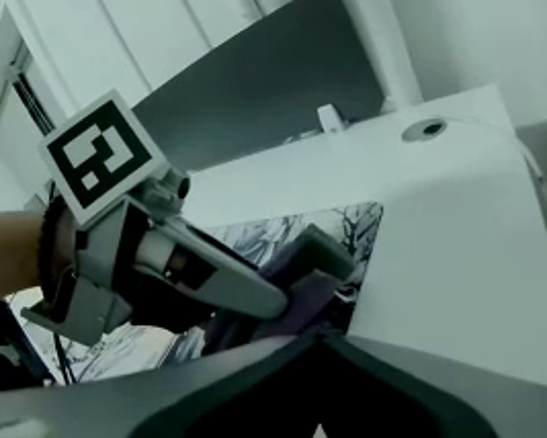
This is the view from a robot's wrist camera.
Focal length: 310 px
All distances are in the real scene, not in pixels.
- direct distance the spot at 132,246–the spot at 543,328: 25.2 cm.
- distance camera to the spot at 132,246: 18.9 cm.
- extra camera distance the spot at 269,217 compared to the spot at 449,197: 16.9 cm.
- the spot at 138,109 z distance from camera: 81.5 cm.
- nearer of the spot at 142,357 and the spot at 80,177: The spot at 80,177.
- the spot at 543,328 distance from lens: 13.7 cm.
